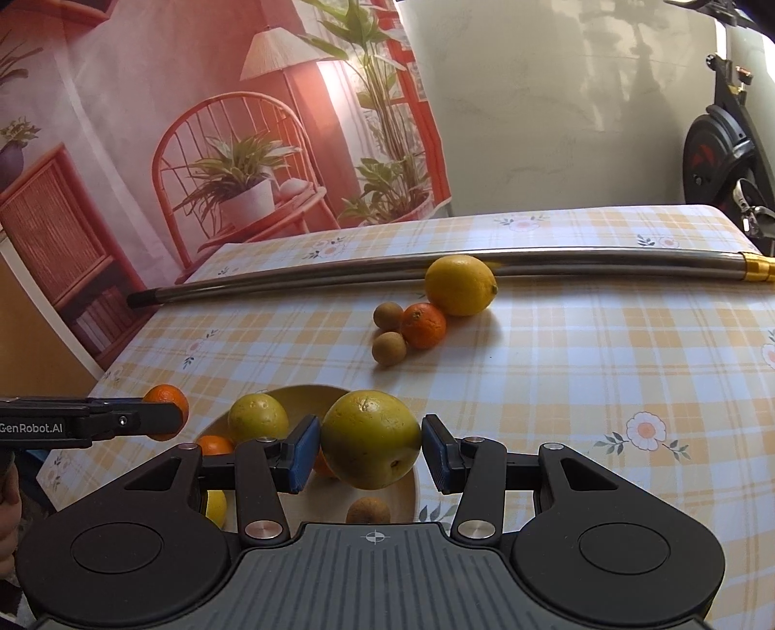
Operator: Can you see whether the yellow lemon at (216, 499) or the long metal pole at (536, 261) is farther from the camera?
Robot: The long metal pole.
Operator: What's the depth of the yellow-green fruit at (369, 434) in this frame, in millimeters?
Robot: Approx. 132 mm.
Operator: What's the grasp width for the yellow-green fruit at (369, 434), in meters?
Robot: Approx. 0.039 m.
